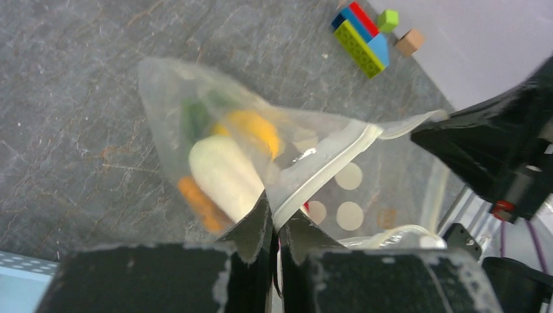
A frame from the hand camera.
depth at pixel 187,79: 367 millimeters
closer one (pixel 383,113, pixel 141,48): pixel 141,48
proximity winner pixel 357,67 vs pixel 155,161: pixel 155,161
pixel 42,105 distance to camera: 311 millimeters
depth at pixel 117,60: 344 millimeters
